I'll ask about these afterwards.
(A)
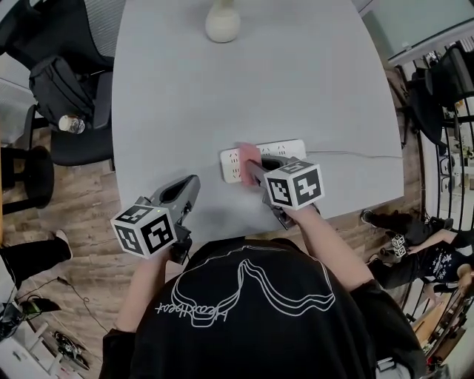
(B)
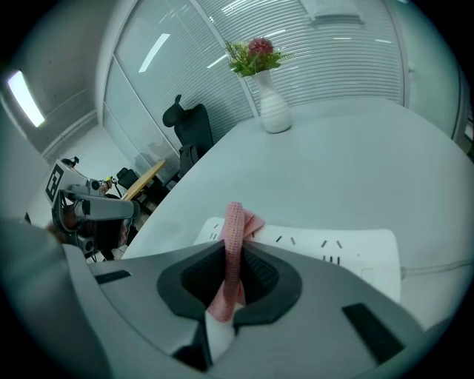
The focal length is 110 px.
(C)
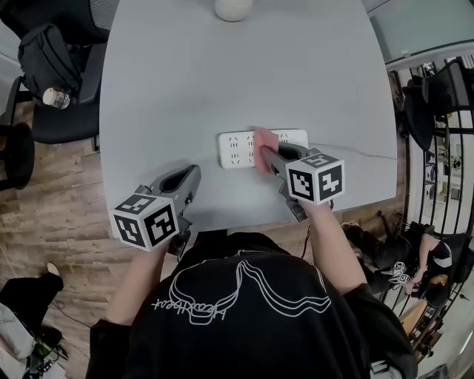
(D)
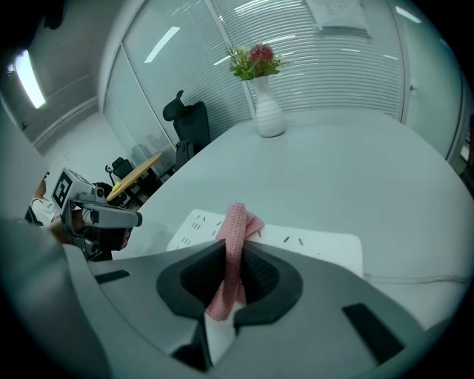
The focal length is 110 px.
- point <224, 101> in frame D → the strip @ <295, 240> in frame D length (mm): 984
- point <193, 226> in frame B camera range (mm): 207
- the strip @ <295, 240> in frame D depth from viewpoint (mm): 95
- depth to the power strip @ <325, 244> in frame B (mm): 77
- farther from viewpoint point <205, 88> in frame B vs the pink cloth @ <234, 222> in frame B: point <205, 88> in frame B
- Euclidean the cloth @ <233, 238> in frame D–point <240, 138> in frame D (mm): 464
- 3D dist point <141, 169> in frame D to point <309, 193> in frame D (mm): 1609
